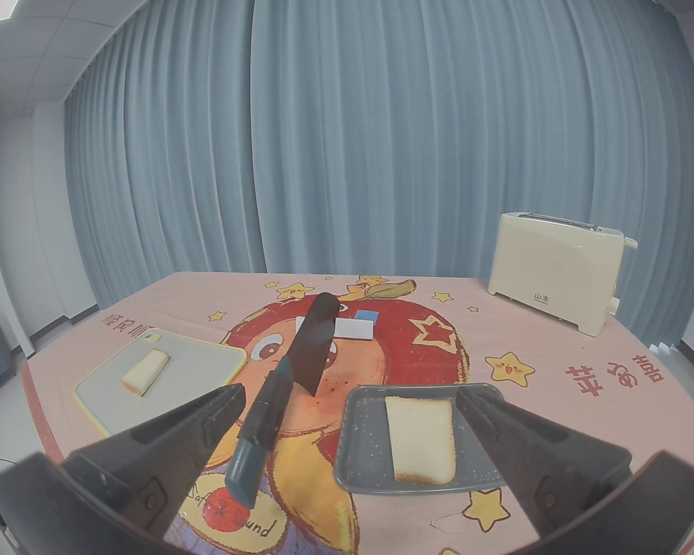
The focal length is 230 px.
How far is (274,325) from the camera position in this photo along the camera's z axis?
36.5 centimetres

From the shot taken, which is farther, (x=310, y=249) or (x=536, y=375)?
(x=310, y=249)

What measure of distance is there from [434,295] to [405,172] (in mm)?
638

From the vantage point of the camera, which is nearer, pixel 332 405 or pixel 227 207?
pixel 332 405

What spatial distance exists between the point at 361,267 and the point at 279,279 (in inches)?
22.14

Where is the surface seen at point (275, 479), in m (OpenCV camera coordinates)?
(-0.059, 0.165, 0.142)

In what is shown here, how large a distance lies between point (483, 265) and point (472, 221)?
211 mm

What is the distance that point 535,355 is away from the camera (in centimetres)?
23.6

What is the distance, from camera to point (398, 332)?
0.326m

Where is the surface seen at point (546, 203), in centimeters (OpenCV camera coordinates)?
(86.7, -32.4, 75.4)

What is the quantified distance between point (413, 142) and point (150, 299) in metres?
1.040

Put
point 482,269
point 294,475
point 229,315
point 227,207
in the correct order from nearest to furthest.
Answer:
point 294,475 < point 229,315 < point 482,269 < point 227,207

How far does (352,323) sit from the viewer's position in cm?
31.5

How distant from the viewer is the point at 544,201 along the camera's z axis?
753mm

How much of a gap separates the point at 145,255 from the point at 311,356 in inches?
77.66

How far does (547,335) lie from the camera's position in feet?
0.873

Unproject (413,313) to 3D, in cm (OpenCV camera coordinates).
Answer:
(11.2, 6.1, 37.2)

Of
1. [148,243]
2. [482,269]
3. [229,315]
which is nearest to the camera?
[229,315]

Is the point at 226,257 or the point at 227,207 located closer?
the point at 227,207

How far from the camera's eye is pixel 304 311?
0.405 m

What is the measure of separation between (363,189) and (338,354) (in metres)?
0.803

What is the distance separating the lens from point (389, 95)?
747 millimetres

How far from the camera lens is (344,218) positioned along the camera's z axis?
0.988 metres
